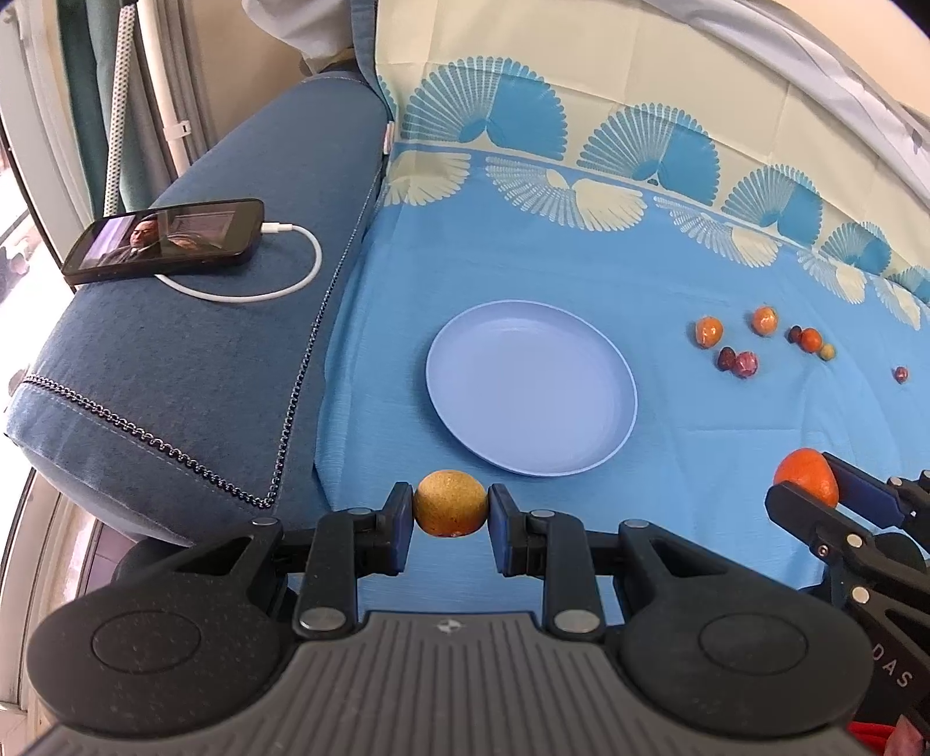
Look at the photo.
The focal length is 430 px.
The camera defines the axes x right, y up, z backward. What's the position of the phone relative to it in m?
(-0.181, 0.106, -0.253)
